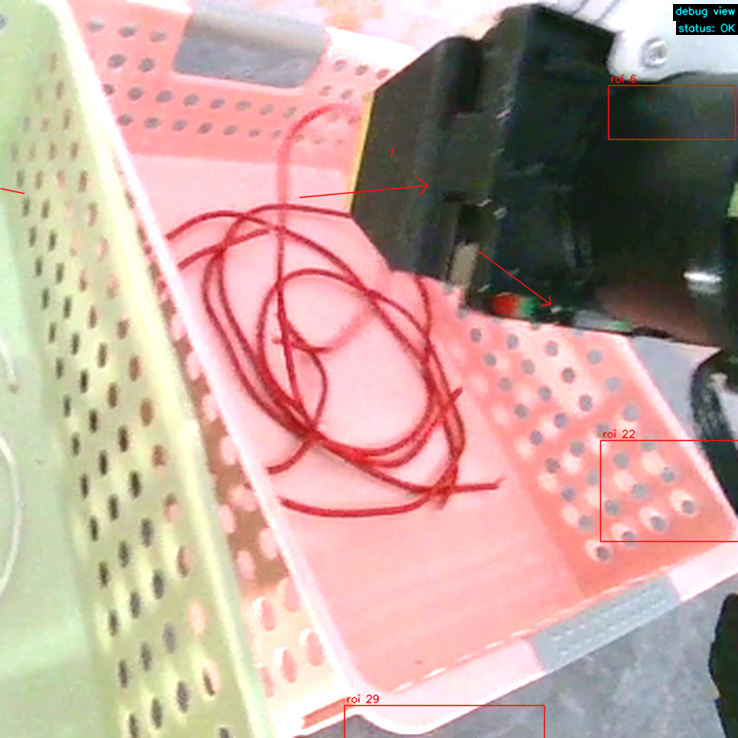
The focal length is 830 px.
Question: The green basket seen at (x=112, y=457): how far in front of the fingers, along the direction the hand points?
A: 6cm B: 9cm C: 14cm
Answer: C

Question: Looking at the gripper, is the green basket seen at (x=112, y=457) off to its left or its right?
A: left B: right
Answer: A

